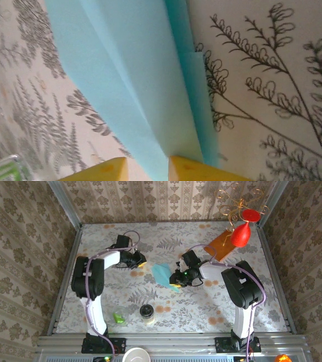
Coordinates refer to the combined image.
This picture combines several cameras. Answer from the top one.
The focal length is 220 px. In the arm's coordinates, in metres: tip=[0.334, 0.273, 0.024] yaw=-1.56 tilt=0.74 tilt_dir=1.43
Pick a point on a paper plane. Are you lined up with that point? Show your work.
Paper plane: at (128, 56)
Where the gripper would land if lowered straight down: (163, 155)
Offset right in the picture: about -0.015 m
Offset up in the picture: about 0.046 m
Picture right, in the arm's axes = (cos(yaw), sin(yaw)) = (cos(-1.56), sin(-1.56)) = (0.011, -1.000)
Picture up, in the arm's axes = (-sin(yaw), cos(yaw)) = (1.000, 0.011)
Move = offset right * picture right + offset up * picture up = -0.015 * (0.011, -1.000) + 0.046 * (1.000, 0.011) = (0.046, 0.016) m
Goal = tip + move = (0.334, 0.273) + (0.046, 0.016) = (0.380, 0.289) m
Length of the move = sqrt(0.046^2 + 0.016^2) = 0.049 m
Lined up (within 0.02 m)? 0.049 >= 0.02, so no
